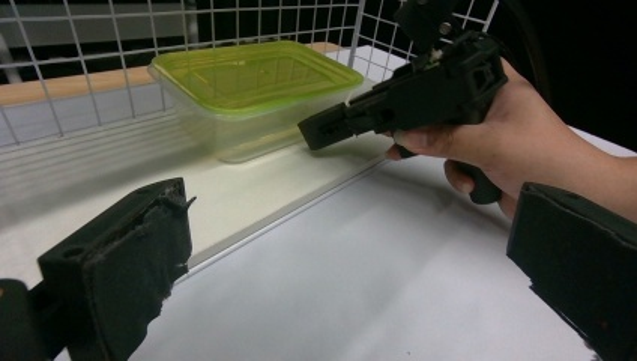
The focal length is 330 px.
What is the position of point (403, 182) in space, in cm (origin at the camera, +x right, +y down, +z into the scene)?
(7.3, 0.2, 28.3)

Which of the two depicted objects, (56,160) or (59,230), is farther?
(56,160)

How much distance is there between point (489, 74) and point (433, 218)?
112 mm

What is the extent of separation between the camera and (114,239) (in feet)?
0.20

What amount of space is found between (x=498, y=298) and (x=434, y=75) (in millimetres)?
142

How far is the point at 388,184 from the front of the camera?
10.96 inches

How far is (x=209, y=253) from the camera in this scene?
186 millimetres

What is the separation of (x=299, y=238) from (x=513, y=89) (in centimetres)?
16.1

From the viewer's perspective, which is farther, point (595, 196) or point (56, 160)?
point (56, 160)

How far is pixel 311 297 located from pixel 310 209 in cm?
7.0

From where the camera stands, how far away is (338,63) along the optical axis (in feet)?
0.96

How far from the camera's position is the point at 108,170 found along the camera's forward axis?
21.6 cm

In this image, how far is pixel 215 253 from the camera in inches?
7.45

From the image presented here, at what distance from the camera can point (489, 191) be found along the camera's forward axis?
0.23 meters

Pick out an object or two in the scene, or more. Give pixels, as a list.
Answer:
- green-lidded box [256, 94]

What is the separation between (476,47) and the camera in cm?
18.3

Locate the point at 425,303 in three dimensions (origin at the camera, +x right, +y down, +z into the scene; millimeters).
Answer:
(63, 72, 192)

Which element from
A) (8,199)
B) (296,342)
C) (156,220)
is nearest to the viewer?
(156,220)
